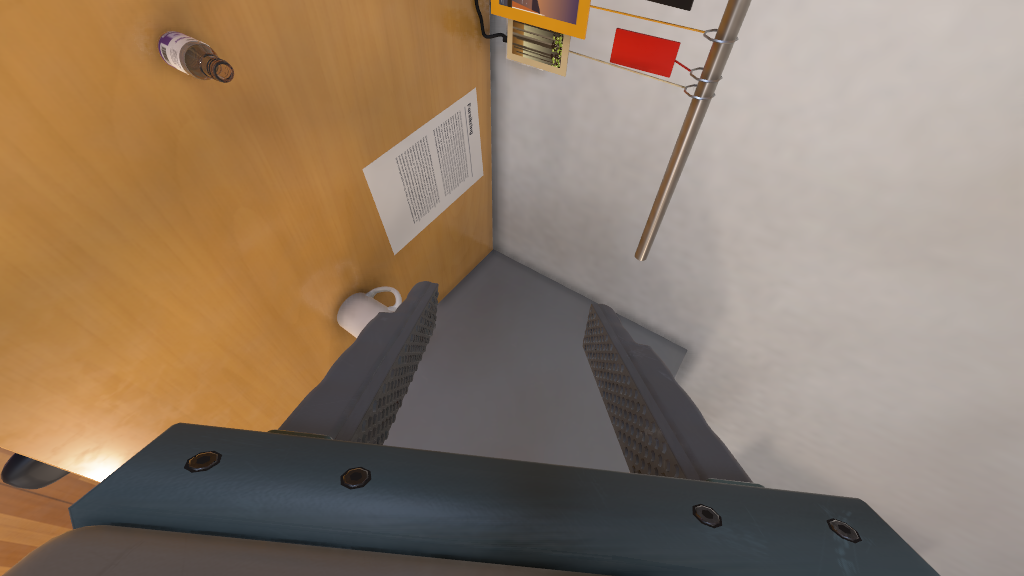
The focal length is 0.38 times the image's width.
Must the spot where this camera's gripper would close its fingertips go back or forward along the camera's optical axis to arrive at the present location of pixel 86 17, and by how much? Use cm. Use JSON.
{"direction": "forward", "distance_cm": 13.2}

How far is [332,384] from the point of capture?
10.9cm

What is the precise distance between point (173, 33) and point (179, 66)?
0.03 meters

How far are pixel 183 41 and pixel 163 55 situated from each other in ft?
0.10

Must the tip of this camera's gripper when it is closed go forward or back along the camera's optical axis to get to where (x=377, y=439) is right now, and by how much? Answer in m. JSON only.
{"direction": "back", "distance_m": 0.092}

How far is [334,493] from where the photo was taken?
0.208ft

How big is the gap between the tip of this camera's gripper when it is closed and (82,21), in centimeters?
44.3

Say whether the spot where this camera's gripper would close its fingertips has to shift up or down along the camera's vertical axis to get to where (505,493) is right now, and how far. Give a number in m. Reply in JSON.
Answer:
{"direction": "down", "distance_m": 0.020}

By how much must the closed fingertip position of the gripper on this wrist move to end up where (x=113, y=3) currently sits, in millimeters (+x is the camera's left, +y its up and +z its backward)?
(337, 254, -141)

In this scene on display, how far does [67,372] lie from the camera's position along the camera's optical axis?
445 millimetres

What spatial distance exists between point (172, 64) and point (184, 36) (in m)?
0.03

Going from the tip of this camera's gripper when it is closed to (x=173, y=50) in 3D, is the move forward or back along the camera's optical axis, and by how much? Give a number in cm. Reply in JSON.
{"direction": "forward", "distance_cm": 16.3}

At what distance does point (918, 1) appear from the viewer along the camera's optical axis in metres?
0.45

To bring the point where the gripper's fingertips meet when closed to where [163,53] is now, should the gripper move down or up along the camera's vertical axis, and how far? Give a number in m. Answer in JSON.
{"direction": "up", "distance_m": 0.230}

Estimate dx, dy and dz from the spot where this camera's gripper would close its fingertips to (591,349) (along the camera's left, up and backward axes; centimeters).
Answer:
(-3.7, -1.5, 1.7)

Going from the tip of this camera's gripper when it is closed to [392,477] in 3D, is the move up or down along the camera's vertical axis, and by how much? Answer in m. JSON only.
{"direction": "down", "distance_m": 0.017}

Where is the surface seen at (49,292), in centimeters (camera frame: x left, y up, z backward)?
(45.0, -0.4, -40.1)

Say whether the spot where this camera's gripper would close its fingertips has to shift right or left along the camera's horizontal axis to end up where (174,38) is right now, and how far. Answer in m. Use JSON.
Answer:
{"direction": "left", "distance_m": 0.306}

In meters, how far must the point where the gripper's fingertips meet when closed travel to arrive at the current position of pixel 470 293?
0.91

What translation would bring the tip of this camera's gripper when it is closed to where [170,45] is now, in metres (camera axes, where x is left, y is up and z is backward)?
(0.308, 0.233, -0.165)
